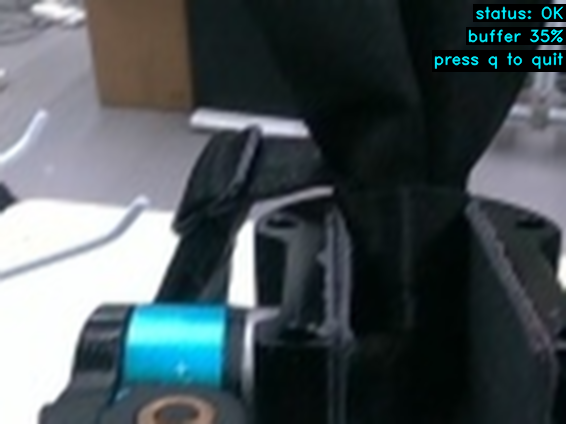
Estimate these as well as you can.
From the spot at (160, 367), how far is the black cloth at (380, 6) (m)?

about 0.042 metres

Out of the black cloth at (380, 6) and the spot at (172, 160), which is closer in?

the black cloth at (380, 6)

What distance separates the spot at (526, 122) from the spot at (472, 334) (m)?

about 2.099 metres

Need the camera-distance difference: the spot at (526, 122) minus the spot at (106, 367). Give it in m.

about 2.025 metres

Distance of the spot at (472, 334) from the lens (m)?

about 0.097 metres

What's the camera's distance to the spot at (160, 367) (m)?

about 0.084 metres

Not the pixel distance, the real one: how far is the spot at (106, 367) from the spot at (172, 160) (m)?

about 2.015 metres

